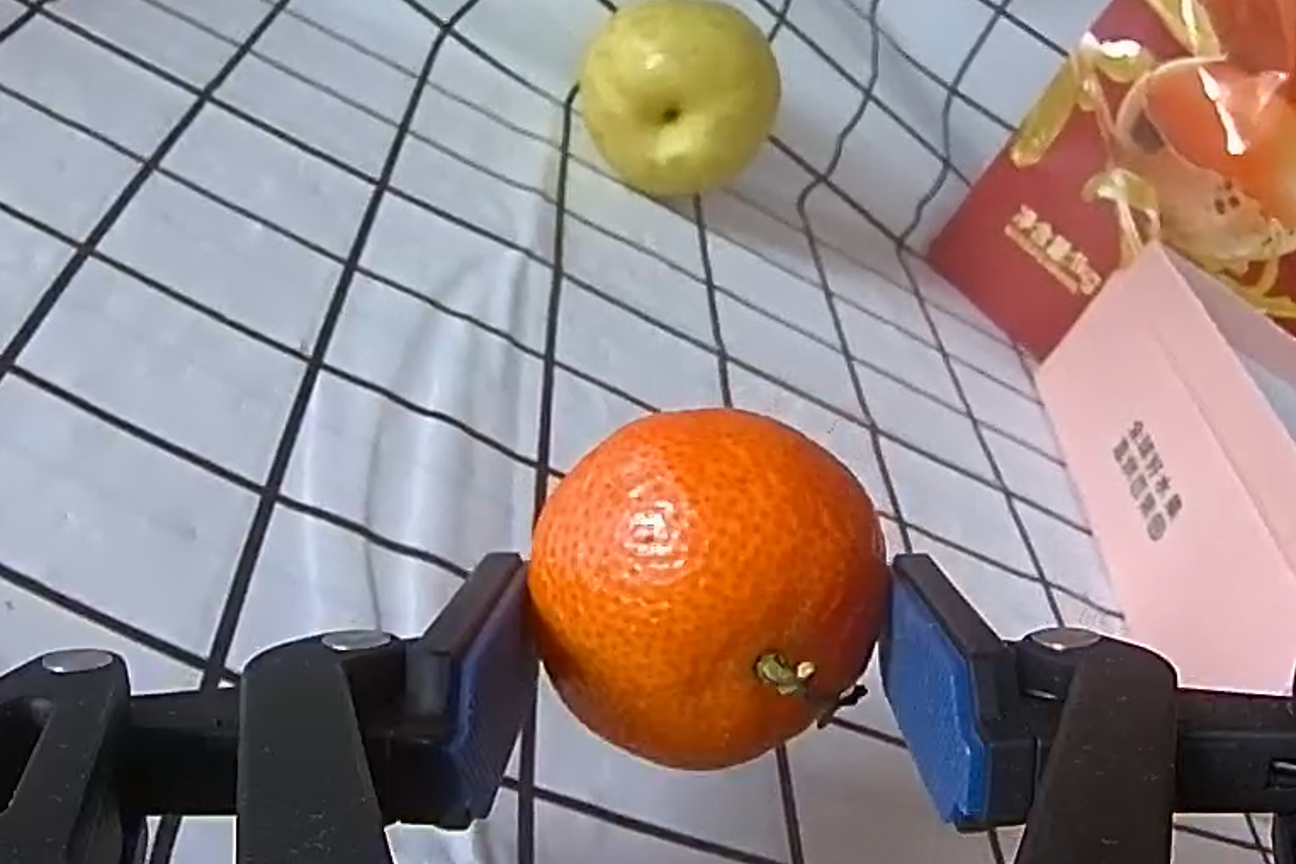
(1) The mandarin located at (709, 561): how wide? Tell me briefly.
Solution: My estimate is 1.5 inches.
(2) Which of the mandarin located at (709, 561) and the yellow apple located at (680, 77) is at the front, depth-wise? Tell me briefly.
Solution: It looks like the mandarin is nearer.
